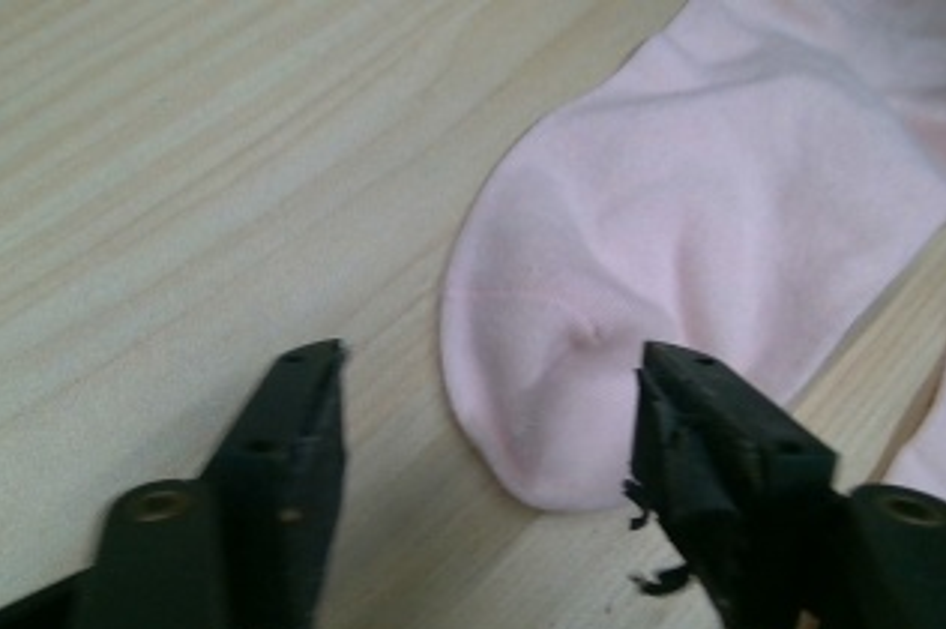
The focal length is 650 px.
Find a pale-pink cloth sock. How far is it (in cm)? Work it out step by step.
Location: (708, 211)
Edges: (606, 84), (837, 339)
Size in pixels = sqrt((837 - 606)^2 + (339 - 84)^2) = 344 px
Real size: about 8.2 cm
Distance from the camera = focal length * real size / size in pixels = 650 * 8.2 / 344 = 15.5 cm
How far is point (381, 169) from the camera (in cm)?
14.5
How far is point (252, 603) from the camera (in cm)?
7.3
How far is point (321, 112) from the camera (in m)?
0.147
